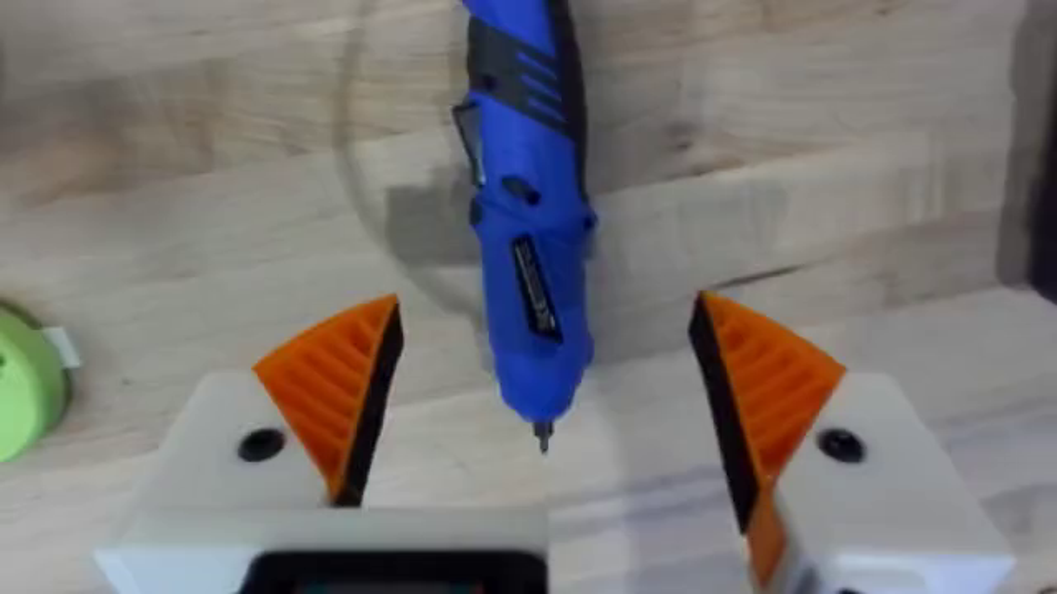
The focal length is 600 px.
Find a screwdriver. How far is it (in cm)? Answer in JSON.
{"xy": [527, 215], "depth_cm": 24.9}
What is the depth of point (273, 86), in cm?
26.5
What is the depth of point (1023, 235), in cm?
31.2
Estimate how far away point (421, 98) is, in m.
0.270
